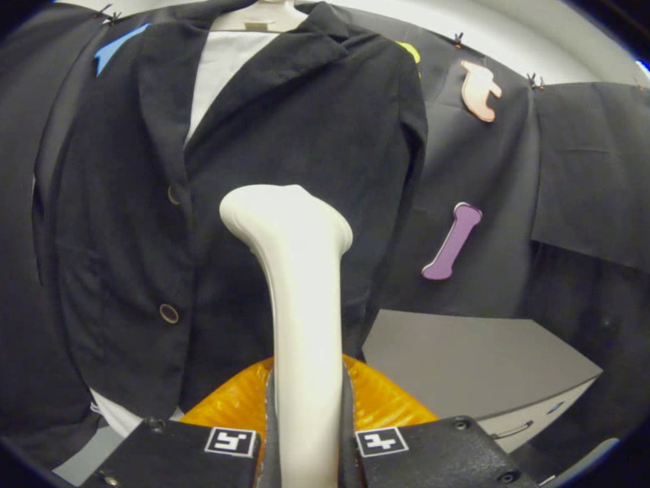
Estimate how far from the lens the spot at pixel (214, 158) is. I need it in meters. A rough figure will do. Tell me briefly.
The spot at pixel (214, 158) has a depth from the camera of 0.21 m.
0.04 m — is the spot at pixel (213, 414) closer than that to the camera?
no
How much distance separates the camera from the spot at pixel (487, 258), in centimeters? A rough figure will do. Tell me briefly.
The z-distance from the camera to the spot at pixel (487, 258) is 81 cm.
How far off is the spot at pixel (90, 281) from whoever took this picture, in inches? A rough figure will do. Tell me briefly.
From the lens, the spot at pixel (90, 281) is about 8 in away.
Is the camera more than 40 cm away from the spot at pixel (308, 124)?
no
